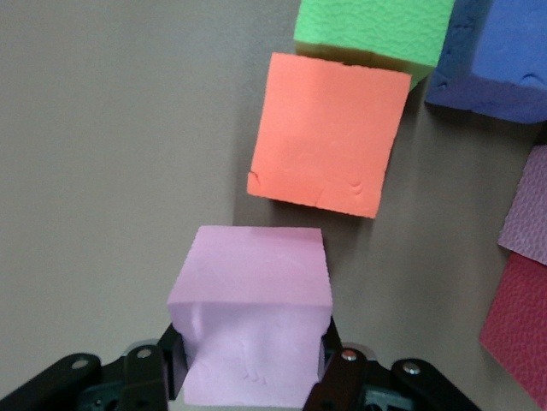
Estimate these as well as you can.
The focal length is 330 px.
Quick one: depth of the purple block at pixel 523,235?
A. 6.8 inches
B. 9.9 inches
A.
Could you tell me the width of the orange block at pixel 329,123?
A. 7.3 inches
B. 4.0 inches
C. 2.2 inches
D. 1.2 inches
C.
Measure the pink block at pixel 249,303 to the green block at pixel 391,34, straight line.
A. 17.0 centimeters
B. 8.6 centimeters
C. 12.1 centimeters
C.
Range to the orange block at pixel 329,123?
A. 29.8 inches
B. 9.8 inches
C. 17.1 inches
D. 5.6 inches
D.
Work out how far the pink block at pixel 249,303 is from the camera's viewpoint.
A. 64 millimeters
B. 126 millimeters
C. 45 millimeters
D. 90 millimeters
B.
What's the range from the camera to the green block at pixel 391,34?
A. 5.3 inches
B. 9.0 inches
A.
